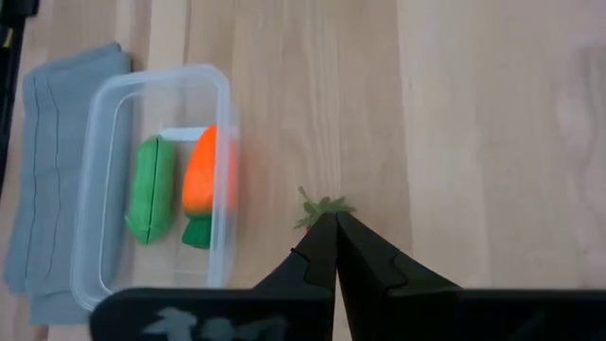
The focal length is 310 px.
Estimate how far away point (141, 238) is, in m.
0.246
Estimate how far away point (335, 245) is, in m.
0.078
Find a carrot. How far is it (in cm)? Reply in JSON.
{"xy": [199, 181], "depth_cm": 21.8}
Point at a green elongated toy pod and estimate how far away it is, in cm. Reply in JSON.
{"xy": [152, 188], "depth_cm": 24.3}
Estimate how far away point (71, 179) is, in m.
0.293
